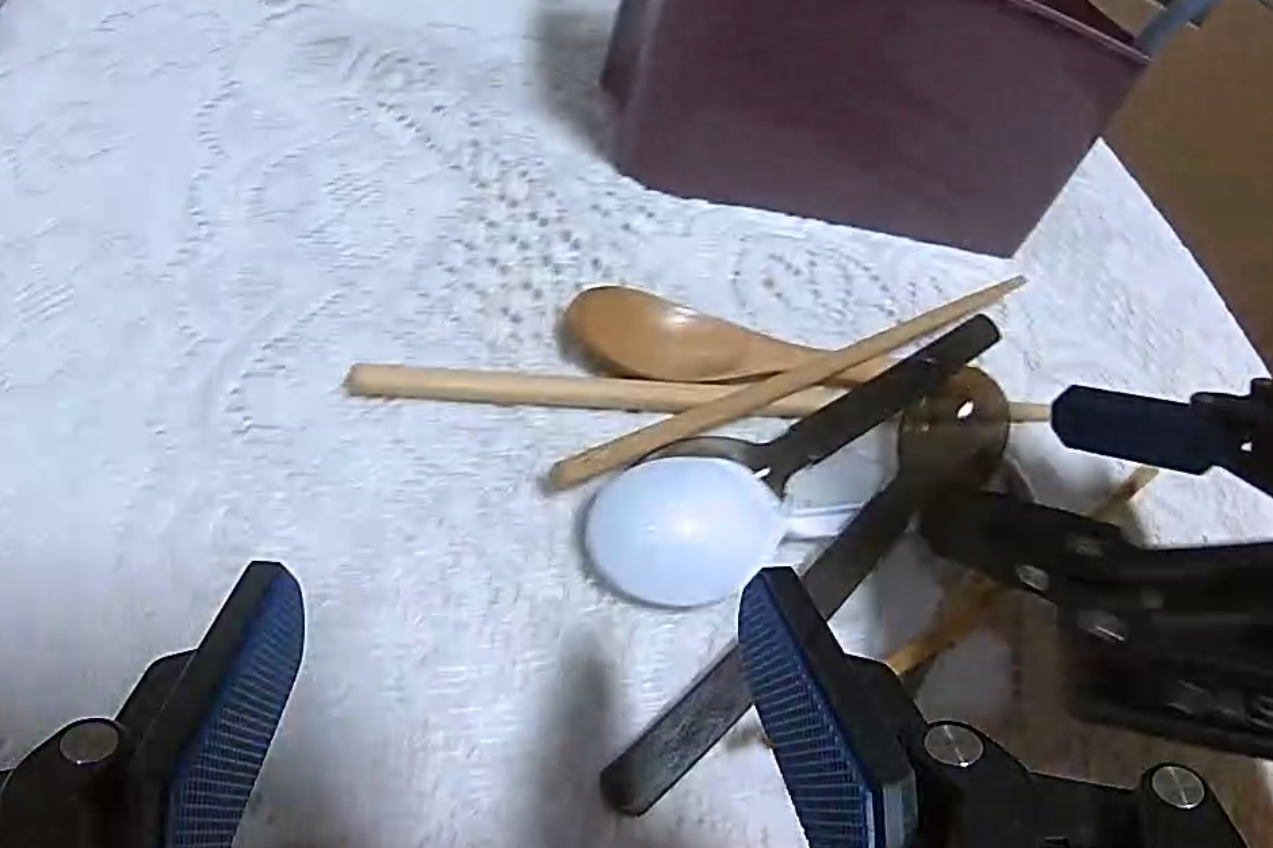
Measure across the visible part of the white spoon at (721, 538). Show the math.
Actual span ≈ 3.2 cm
Edges: (721, 458), (721, 600)
Span in pixels = 600 - 458 = 142 px
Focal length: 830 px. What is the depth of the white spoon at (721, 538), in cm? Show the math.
Depth = focal length · actual span / span in pixels = 830 · 3.2 / 142 = 18.7 cm
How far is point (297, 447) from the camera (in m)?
0.18
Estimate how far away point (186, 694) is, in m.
0.08
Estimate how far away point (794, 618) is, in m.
0.10
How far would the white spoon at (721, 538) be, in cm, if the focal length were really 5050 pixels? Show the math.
Depth = focal length · actual span / span in pixels = 5050 · 3.2 / 142 = 113.8 cm
